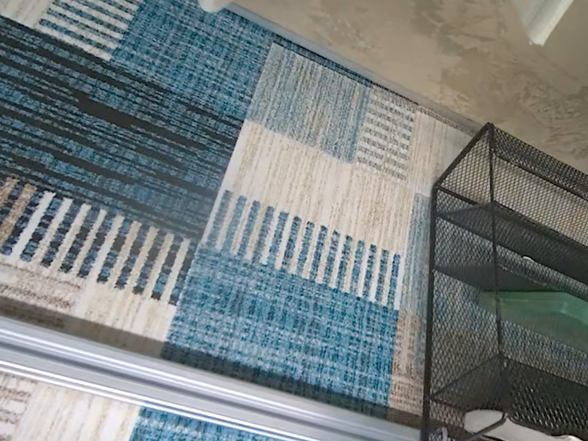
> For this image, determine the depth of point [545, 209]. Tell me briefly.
The picture puts point [545, 209] at a depth of 0.653 m.
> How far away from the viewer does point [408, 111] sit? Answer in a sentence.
The estimated depth of point [408, 111] from the camera is 0.668 m.
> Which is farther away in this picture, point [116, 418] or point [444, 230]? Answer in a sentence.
Depth comparison of point [116, 418] and point [444, 230]: the farther is point [444, 230].
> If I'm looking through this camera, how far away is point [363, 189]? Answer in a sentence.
From the viewpoint of this photo, point [363, 189] is 0.607 m away.
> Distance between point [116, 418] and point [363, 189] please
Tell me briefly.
The 3D distance between point [116, 418] and point [363, 189] comes to 0.321 m.
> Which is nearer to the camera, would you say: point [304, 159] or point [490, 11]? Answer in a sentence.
Of point [304, 159] and point [490, 11], the shallower in depth is point [490, 11].
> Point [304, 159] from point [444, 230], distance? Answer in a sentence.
A string stretched from point [304, 159] to point [444, 230] would measure 0.183 m.
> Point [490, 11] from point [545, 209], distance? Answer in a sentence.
Measured in 3D, the distance from point [490, 11] to point [545, 209] is 0.274 m.
